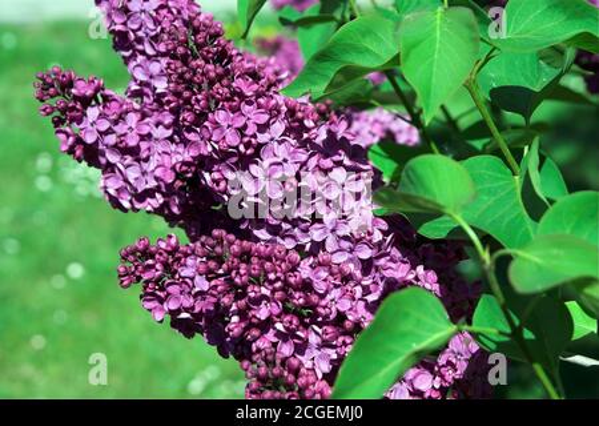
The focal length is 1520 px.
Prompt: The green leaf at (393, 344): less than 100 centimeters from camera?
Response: Yep

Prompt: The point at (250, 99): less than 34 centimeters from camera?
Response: Nope

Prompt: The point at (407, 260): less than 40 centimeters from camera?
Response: Nope

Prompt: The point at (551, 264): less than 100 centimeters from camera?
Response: Yep

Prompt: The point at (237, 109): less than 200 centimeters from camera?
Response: Yep

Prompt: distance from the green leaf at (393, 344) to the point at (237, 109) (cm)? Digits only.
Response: 16.6

